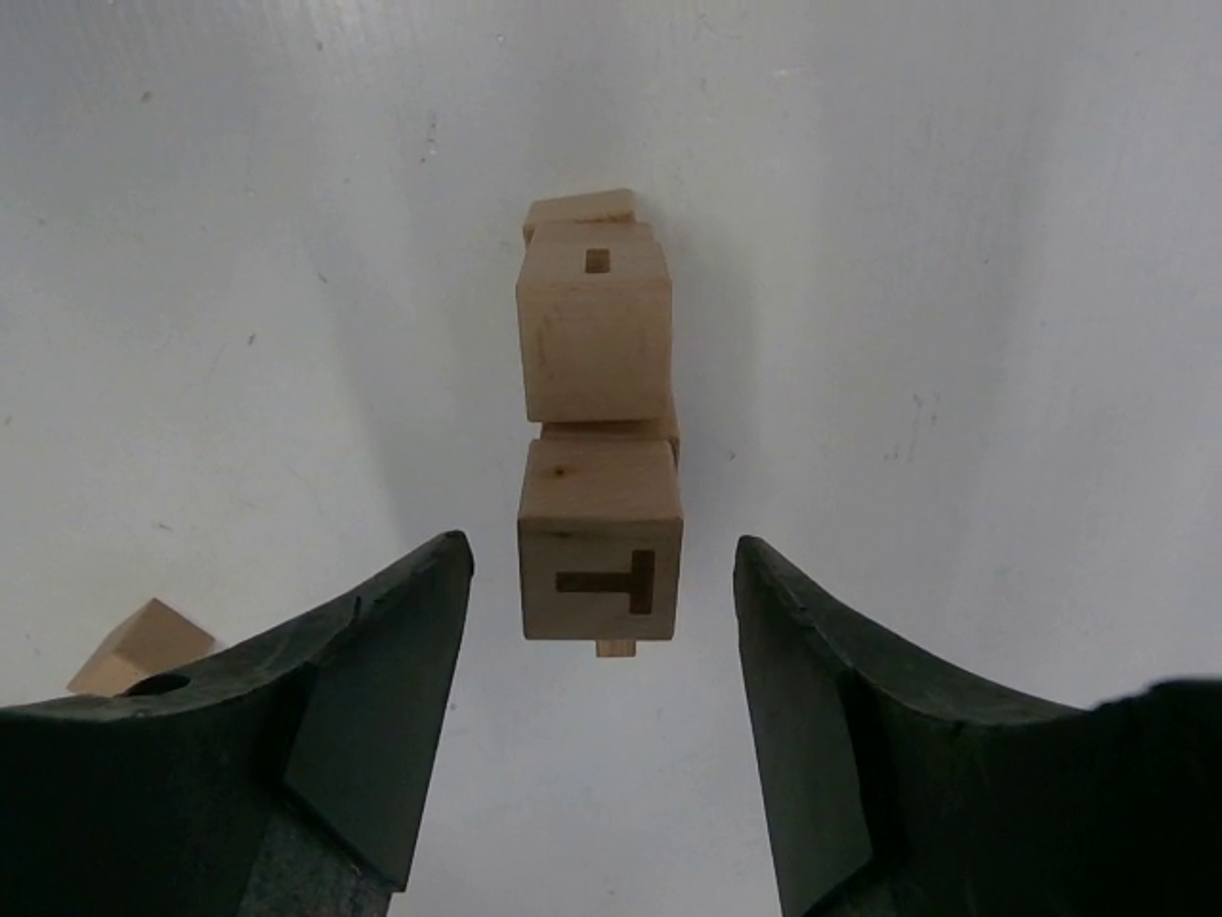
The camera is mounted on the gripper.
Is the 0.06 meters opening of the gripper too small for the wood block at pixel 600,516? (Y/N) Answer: N.
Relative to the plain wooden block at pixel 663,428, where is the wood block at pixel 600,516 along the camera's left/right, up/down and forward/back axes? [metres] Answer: Left by 0.013 meters, down by 0.017 meters and back by 0.024 meters.
